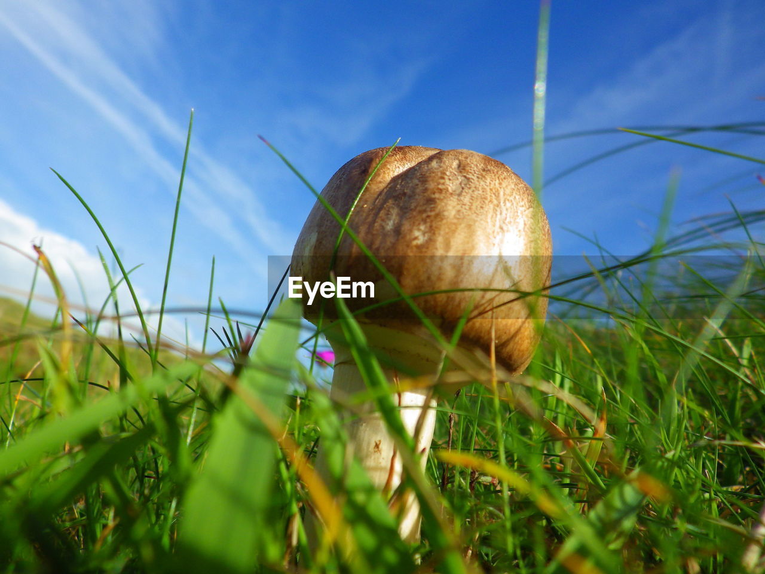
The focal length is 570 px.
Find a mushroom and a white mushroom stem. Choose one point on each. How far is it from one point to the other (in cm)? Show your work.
Mushroom: pixel (421, 256), depth ≈ 11.5 cm
White mushroom stem: pixel (374, 423), depth ≈ 13.2 cm
Offset in the image plane ≈ 3.9 cm
Depth offset = 13.2 - 11.5 = 1.7 cm
Distance = sqrt(offset in the image plane^2 + depth offset^2) = sqrt(3.9^2 + 1.7^2) = 4.3 cm
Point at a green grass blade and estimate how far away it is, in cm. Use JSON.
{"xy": [172, 239], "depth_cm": 12.3}
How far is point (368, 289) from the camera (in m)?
0.119
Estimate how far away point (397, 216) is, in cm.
11.9
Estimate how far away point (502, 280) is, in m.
0.119
